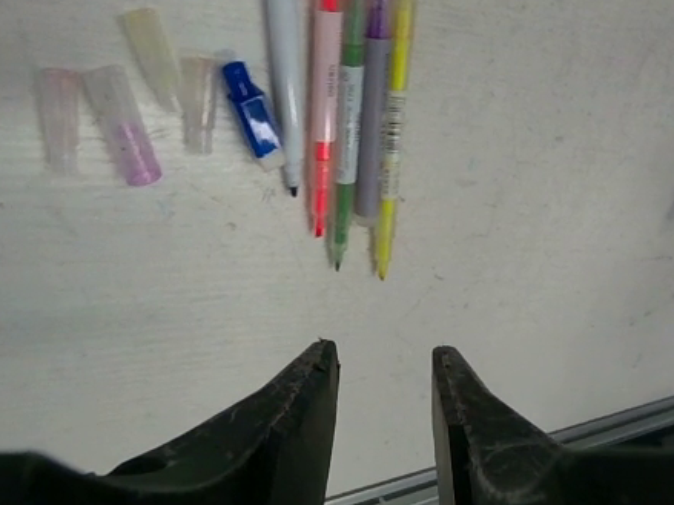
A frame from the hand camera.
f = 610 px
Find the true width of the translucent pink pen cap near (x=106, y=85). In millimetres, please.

around 13 mm

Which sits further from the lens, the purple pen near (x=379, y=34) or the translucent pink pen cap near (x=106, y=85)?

the purple pen

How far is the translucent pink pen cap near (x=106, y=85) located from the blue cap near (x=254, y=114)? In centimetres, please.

around 4.8 cm

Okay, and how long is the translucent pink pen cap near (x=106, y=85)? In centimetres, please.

around 4.2 cm

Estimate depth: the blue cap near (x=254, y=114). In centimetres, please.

around 21.5 cm

